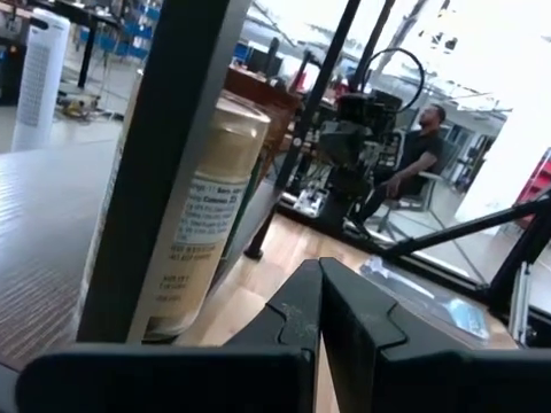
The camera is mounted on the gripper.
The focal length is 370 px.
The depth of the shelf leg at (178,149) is 89 mm.
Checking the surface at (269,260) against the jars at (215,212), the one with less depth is the jars at (215,212).
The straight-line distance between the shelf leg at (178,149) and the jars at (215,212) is 70 mm.
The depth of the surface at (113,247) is 98 mm.
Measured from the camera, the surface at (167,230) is 101 mm away.
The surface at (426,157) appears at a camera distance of 3167 mm.
